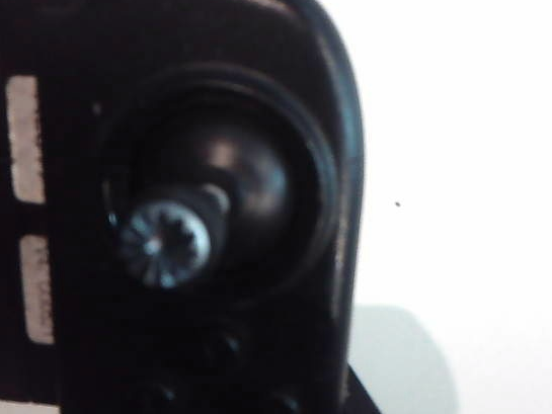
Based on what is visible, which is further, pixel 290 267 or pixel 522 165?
pixel 522 165

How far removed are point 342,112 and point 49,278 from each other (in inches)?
2.23

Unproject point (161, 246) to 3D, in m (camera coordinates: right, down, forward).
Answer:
(-0.015, 0.005, 0.061)

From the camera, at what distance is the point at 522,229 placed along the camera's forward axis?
102 millimetres

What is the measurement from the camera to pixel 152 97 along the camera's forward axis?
0.064 meters

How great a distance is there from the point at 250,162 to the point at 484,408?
97mm

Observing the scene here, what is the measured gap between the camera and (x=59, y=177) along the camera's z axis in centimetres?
6.8

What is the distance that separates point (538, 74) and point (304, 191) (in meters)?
0.059

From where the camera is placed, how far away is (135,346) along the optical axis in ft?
0.236

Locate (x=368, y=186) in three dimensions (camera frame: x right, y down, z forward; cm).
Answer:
(2.1, -0.5, 10.2)

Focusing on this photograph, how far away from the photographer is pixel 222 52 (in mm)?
62

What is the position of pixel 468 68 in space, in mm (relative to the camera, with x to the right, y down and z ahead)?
(39, -28, 92)

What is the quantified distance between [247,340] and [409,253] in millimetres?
51

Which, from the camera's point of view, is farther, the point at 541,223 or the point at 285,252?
the point at 541,223

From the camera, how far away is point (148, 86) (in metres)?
0.063

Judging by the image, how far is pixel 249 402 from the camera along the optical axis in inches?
2.89

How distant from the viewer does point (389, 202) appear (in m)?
0.103

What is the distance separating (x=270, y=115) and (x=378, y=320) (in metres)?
0.069

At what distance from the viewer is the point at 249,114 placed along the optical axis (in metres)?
0.064

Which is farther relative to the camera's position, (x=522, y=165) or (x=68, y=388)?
(x=522, y=165)

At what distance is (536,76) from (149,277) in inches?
3.25
